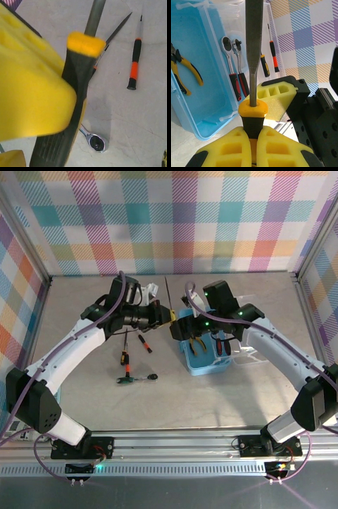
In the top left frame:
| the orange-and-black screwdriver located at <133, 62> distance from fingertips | 0.265 m |
